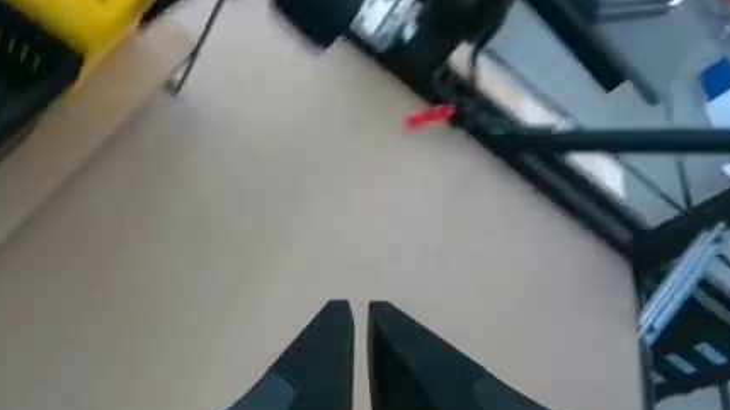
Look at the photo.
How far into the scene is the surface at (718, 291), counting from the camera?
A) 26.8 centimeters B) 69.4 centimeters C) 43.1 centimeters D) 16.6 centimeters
B) 69.4 centimeters

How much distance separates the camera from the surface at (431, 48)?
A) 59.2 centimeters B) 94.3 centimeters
A) 59.2 centimeters

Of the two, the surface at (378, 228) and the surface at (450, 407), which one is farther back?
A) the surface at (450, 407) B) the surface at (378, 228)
B) the surface at (378, 228)

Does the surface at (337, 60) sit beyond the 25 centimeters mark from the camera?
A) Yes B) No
A) Yes

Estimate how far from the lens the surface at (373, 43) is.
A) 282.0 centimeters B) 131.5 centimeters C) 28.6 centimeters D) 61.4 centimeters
D) 61.4 centimeters

